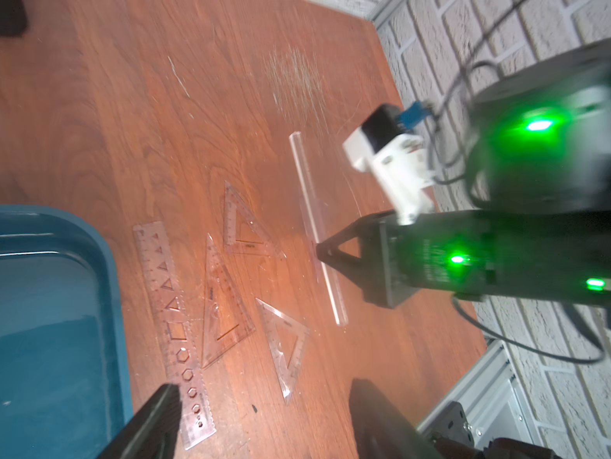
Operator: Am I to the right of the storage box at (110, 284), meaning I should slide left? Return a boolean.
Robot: True
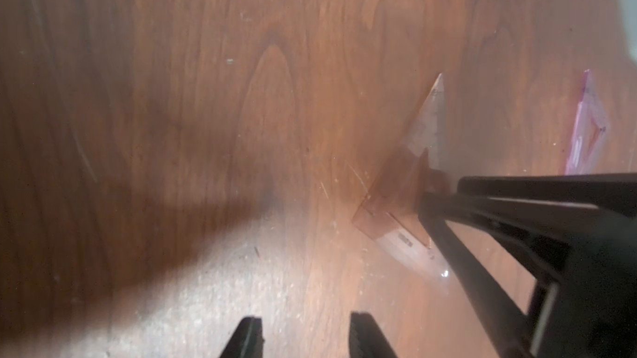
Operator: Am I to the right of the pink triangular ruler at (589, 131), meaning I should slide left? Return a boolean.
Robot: False
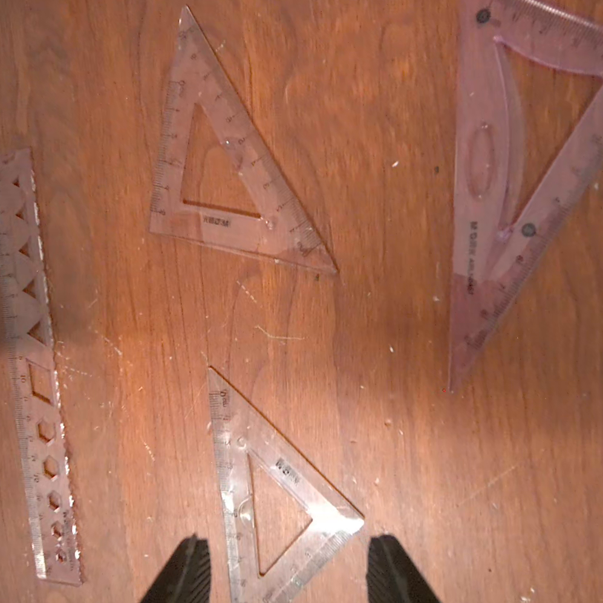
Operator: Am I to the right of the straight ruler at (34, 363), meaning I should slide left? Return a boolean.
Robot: True
